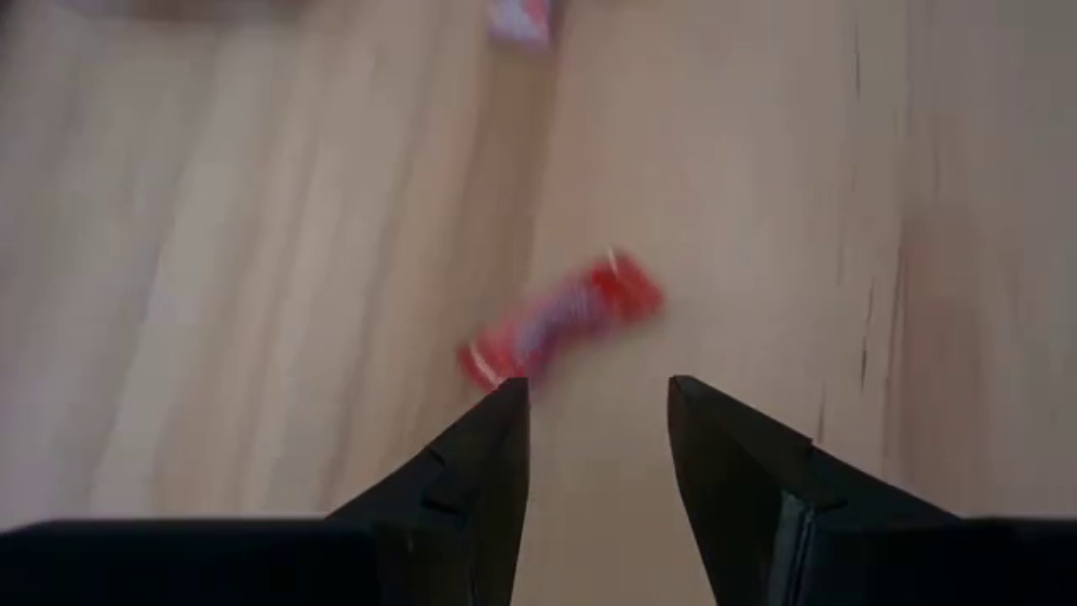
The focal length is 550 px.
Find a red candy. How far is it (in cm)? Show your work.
Position in the image: (608, 297)
Endpoints: (474, 381), (645, 274)
Size in pixels = √((645 − 474)² + (381 − 274)²) = 202 px
True size ≈ 6.2 cm
Distance = focal length × true size / size in pixels = 550 × 6.2 / 202 = 16.9 cm
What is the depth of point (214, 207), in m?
0.209
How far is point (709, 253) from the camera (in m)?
0.170
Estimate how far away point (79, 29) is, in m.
0.246
